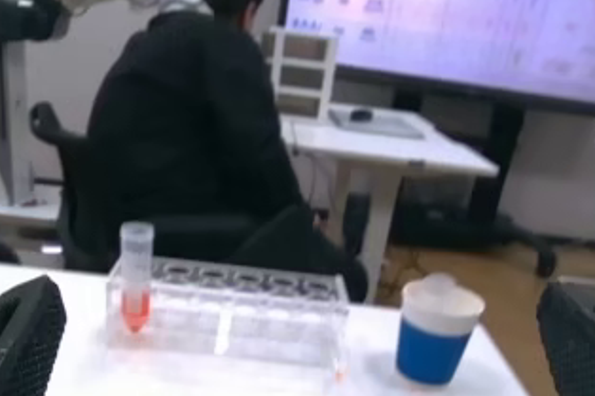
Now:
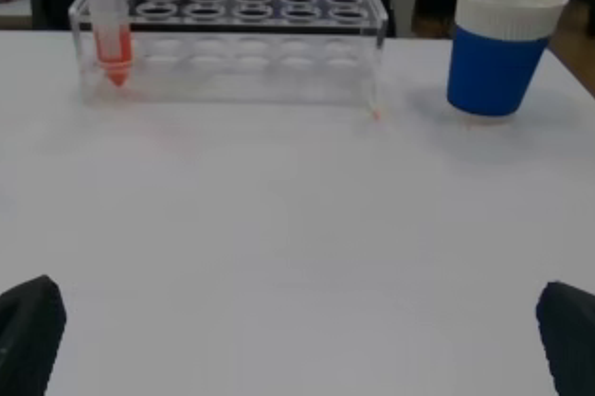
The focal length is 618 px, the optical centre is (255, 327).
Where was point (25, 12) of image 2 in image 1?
[48, 216]
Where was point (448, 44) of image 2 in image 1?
[398, 319]
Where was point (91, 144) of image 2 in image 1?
[109, 383]
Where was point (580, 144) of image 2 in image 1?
out of view
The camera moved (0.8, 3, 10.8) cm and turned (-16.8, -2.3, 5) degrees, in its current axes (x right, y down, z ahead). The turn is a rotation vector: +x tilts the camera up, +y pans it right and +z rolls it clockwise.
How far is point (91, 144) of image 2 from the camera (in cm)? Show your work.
Same point in image 1: (109, 383)
Lens distortion: small
Without the rotation = (109, 383) rotated by (16.8, 2.3, -5) degrees = (131, 212)
Parallax in y = 212 - 144 = 68 px
Pixels from centre = 212 - 327 = -115 px
Depth = (focal length * move down - pixels from centre * move ahead) / parallax = (618 * 3 - (-115) * 10.8) / 68 = (1854 - (-1242)) / 68 = 3096 / 68 = 45.5 cm
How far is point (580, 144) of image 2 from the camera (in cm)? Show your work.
Same point in image 1: out of view, so can't triangulate
Depth ≈ 46.6 cm
